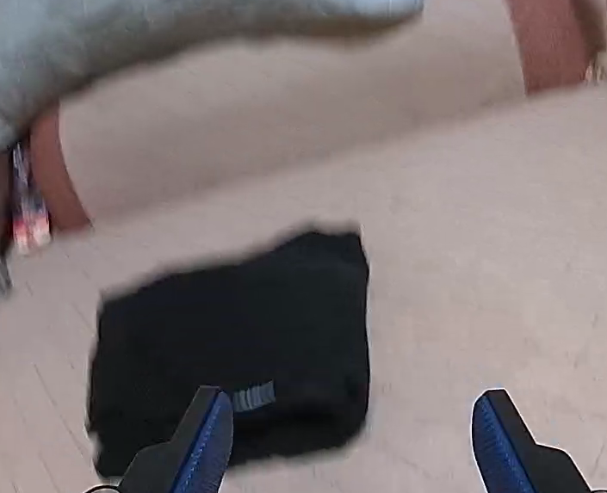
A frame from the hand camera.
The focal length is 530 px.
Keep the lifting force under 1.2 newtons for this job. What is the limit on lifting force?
The lifting force must stay under 1.2 newtons.
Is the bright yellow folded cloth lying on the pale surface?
The folded cloth is black.
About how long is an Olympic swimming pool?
50 metres
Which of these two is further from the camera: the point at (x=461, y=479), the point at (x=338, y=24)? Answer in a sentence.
The more distant is the point at (x=338, y=24).
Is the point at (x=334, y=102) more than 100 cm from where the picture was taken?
no
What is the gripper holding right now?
The gripper is open and isn't holding anything.
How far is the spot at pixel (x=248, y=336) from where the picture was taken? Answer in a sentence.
I'd say 32.0 cm.
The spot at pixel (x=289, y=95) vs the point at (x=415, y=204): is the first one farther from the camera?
yes
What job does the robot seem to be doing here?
Probably folding or handling cloth
